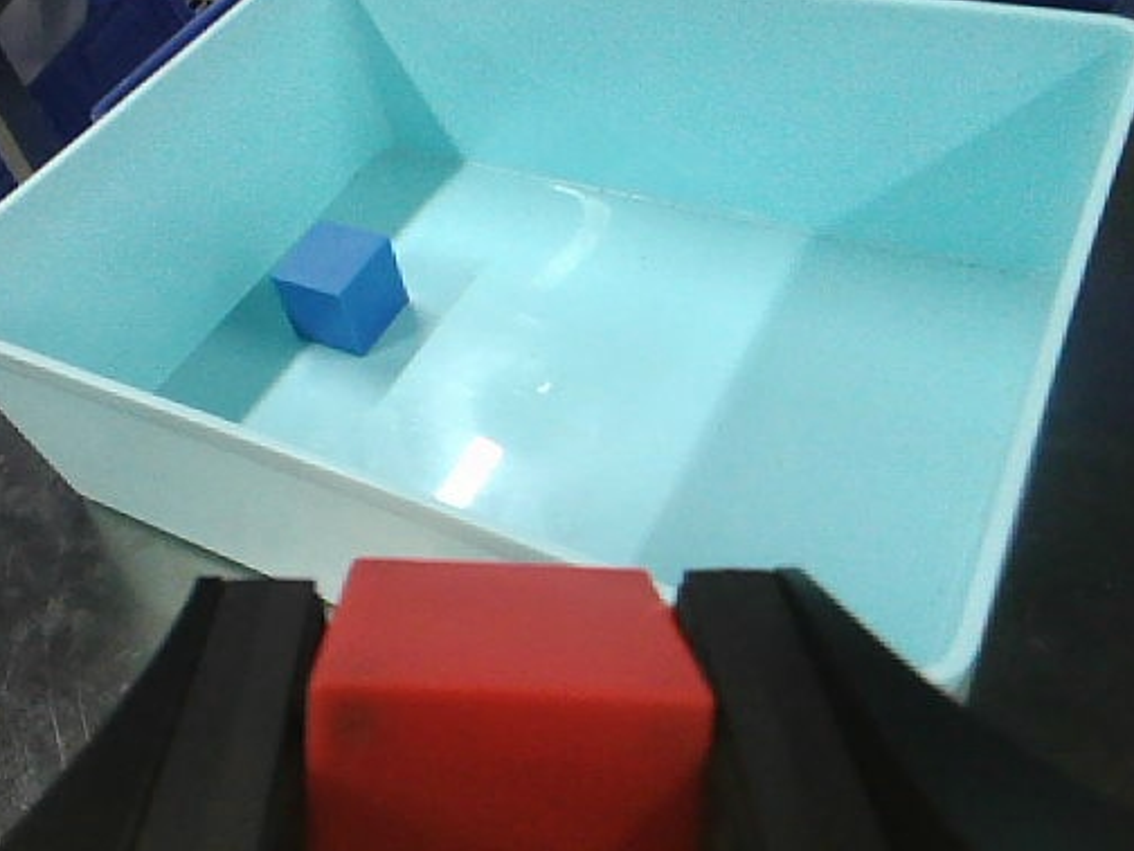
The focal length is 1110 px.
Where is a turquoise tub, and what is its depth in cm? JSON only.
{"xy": [743, 242], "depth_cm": 43.9}
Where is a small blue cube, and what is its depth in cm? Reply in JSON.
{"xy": [343, 291], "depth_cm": 40.6}
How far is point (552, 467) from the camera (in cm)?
37.8
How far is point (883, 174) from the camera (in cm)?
40.5
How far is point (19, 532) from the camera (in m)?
0.401
